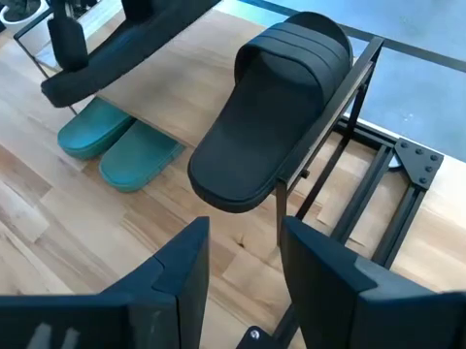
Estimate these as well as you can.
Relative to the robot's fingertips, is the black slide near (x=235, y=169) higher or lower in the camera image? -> higher
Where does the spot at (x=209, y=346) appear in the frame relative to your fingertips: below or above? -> below
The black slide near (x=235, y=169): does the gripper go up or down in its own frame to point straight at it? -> down
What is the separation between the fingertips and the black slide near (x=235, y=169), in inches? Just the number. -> 6.7
